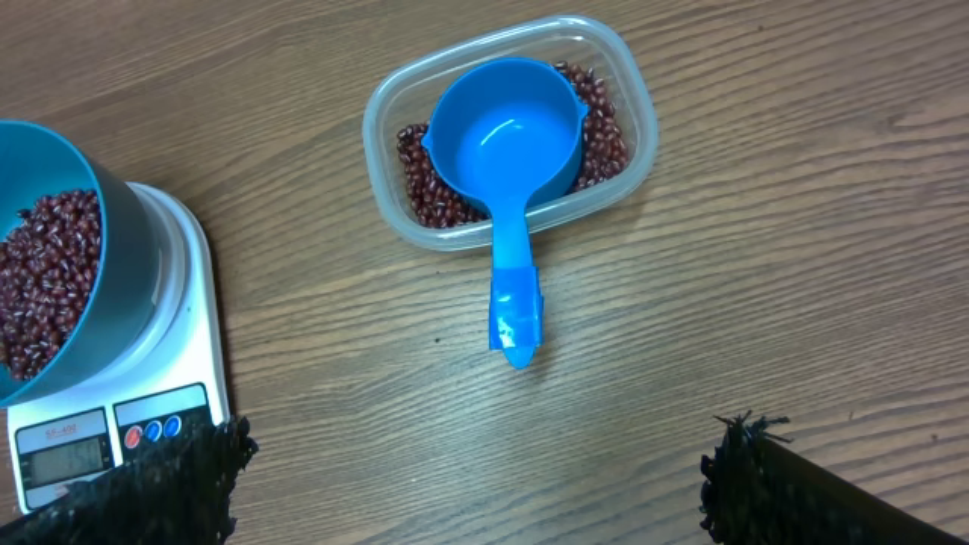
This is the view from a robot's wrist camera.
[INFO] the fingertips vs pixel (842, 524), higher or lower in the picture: higher
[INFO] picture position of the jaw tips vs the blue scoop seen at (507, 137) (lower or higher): lower
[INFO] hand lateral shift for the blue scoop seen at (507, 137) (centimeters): right 1.6
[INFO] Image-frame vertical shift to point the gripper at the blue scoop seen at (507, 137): up
